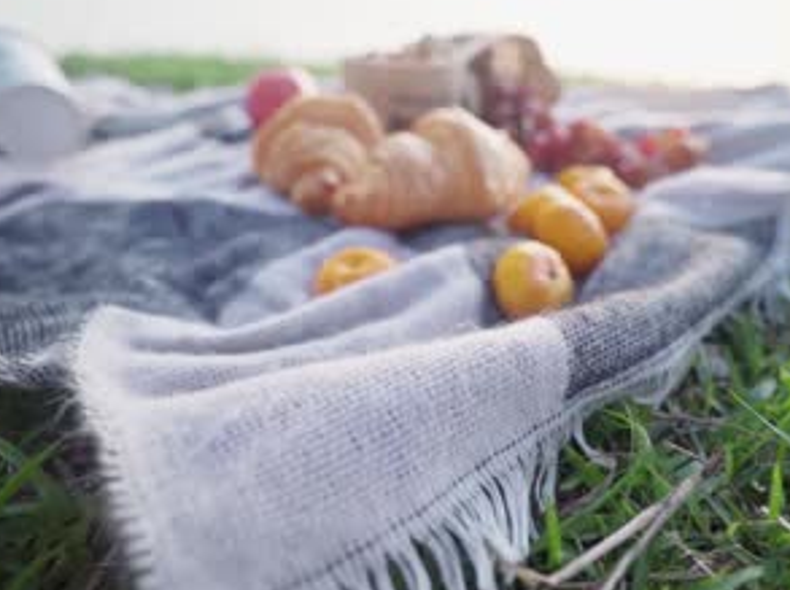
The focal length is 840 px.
<question>What's the distance from my viewpoint to the bunch of grapes? Answer in cm.</question>
<answer>66.1 cm</answer>
